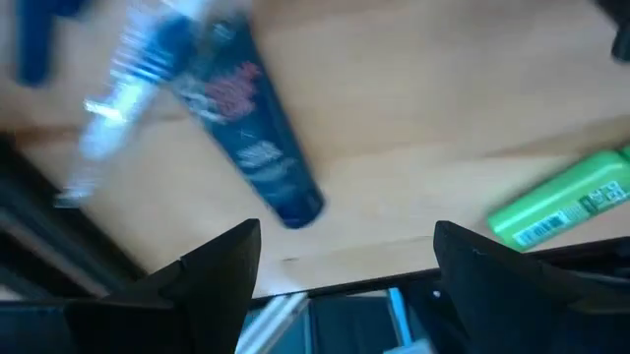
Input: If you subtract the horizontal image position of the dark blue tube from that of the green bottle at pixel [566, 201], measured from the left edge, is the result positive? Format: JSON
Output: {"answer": "yes"}
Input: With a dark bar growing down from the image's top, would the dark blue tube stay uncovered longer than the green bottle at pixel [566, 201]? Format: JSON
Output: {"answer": "no"}
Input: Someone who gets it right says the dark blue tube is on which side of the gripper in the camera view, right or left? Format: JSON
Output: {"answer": "left"}
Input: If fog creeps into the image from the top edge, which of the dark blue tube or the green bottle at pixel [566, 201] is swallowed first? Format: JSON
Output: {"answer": "the dark blue tube"}
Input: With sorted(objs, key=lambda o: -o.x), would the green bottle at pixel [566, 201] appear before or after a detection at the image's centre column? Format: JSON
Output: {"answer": "before"}
